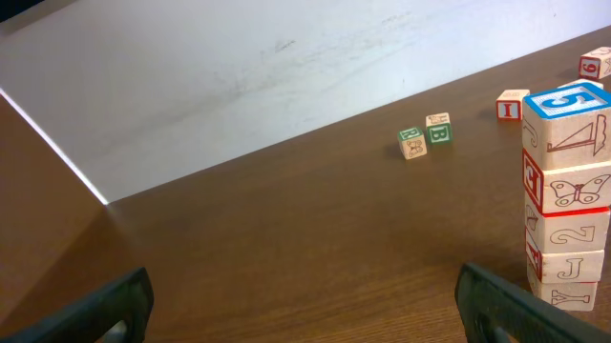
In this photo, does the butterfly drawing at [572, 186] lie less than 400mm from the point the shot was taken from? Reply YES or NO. YES.
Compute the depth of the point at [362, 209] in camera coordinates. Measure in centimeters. 37.6cm.
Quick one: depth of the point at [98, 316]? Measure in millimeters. 70mm.
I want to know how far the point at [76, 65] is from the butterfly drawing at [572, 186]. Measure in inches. 27.8in.
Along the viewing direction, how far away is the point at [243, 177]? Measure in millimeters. 568mm.
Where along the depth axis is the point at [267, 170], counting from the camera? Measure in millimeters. 554mm.
